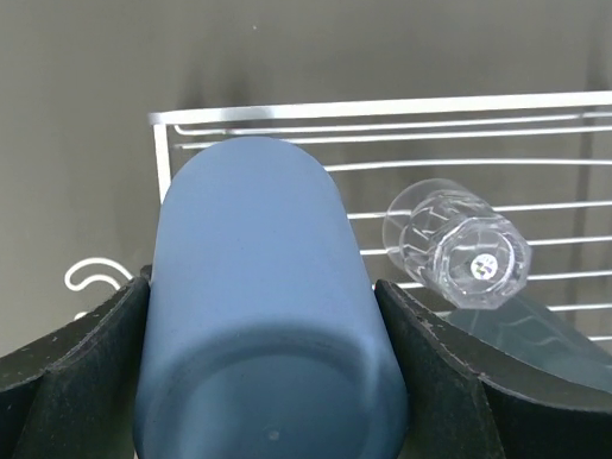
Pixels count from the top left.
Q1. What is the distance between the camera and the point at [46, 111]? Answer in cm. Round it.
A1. 30 centimeters.

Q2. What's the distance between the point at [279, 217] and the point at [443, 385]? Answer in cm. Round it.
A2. 7 centimeters.

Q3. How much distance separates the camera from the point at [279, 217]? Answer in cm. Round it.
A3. 14 centimeters.

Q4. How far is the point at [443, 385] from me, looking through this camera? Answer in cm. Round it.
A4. 9 centimeters.

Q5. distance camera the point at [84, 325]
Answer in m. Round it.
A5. 0.10 meters.

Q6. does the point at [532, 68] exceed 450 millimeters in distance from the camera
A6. No.

